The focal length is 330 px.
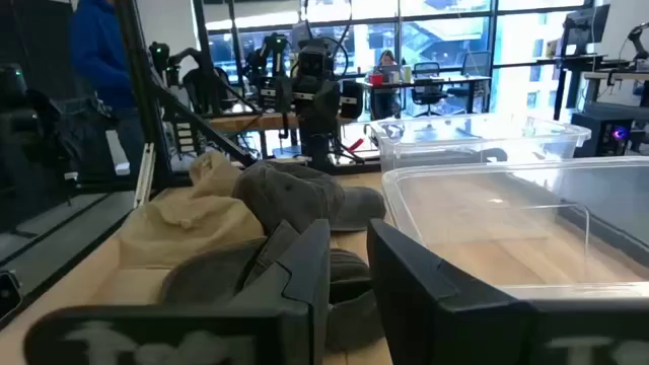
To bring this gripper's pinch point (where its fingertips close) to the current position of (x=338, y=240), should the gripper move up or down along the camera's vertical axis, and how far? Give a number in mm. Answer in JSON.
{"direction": "down", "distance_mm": 66}

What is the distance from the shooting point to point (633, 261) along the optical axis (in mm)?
394

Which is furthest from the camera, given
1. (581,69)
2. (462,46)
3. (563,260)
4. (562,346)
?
(462,46)

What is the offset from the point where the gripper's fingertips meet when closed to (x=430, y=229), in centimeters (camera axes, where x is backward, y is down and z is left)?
(-33.3, 4.4, -13.4)

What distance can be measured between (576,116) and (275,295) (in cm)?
427.1

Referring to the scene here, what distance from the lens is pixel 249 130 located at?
177.3 centimetres

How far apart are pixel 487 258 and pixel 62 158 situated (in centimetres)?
87.5

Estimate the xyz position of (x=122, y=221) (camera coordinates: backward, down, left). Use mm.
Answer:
(-604, 71, 370)

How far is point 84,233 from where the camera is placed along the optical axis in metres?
0.566

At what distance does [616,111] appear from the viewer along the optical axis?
3159mm

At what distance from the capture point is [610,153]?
10.297 feet

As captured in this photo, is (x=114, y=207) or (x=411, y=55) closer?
(x=114, y=207)

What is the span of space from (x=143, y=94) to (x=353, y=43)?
439.6cm

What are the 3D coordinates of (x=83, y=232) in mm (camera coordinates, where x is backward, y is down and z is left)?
(-571, 87, 419)

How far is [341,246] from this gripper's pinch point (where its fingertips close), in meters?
0.366

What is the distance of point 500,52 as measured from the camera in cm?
455.5

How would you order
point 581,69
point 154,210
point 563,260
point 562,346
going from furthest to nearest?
point 581,69 > point 154,210 > point 563,260 > point 562,346

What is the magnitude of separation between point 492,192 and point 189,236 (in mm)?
413

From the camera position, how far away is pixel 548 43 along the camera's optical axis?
438.6cm

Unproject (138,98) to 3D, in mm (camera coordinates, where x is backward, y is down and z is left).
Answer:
(-692, -177, 390)

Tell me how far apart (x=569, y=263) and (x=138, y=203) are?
726mm

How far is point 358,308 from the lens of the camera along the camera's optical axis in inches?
11.81

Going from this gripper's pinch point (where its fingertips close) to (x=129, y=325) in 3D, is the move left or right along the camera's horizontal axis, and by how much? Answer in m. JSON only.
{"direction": "left", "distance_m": 0.031}

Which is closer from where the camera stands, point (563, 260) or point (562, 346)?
point (562, 346)

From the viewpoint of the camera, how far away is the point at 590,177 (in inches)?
16.51

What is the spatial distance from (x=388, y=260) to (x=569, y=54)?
536.0cm
